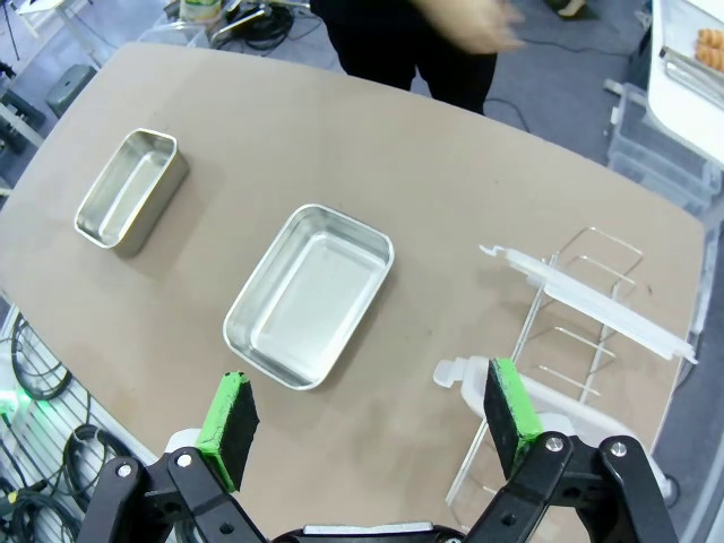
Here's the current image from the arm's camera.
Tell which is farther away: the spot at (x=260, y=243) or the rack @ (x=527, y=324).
spot at (x=260, y=243)
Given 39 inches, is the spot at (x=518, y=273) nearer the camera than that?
yep
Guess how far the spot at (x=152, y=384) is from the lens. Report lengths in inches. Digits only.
18.5
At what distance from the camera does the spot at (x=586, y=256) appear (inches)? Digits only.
17.4
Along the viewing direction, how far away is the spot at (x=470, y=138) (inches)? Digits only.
20.2
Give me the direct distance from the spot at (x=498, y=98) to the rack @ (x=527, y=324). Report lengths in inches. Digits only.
58.9
